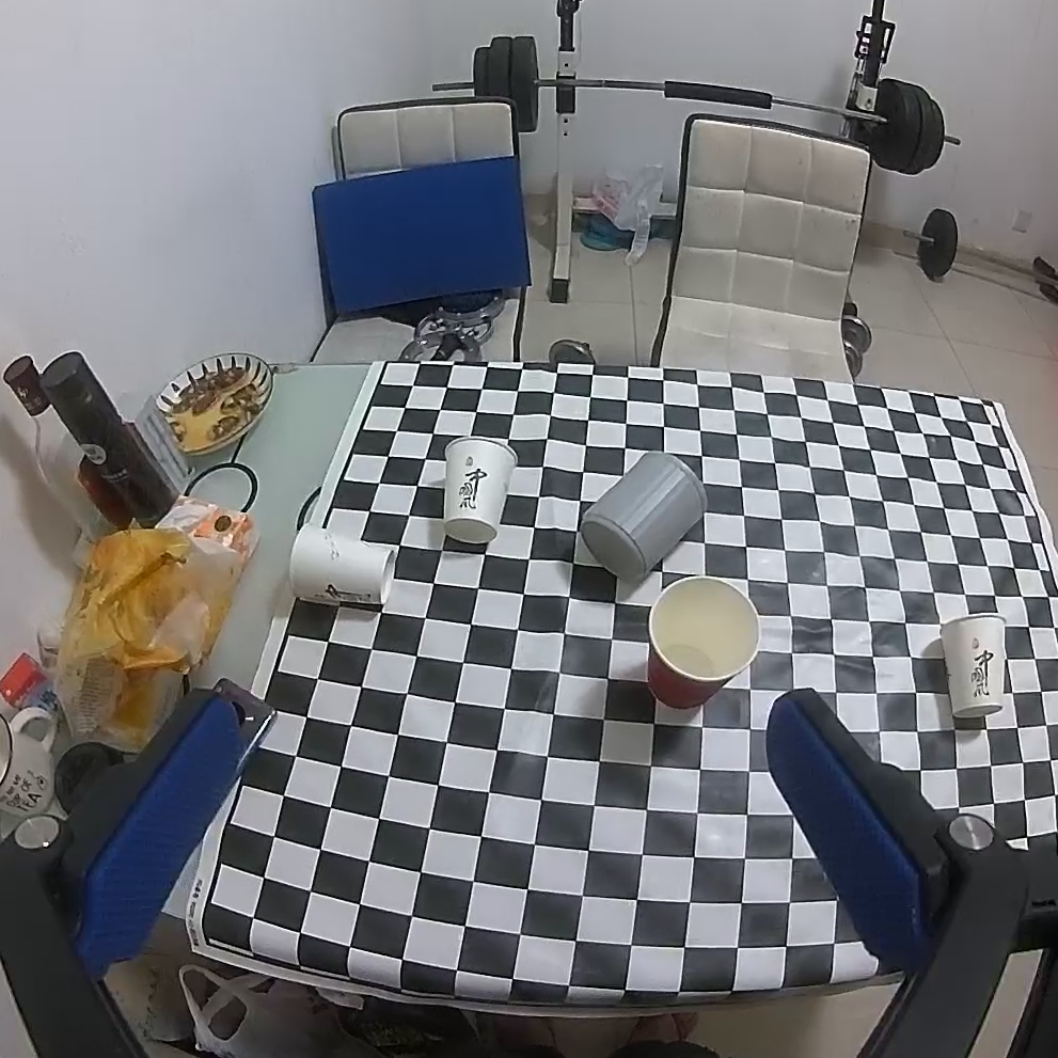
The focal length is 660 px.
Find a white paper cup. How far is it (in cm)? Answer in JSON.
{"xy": [341, 566], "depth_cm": 58.5}
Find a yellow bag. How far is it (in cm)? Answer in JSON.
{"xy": [141, 620], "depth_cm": 43.0}
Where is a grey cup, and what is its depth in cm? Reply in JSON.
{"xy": [642, 514], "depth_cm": 57.5}
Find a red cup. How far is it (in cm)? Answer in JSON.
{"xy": [699, 641], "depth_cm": 48.2}
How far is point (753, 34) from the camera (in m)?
1.675
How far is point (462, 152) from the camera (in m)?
1.267
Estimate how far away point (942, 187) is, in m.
1.971
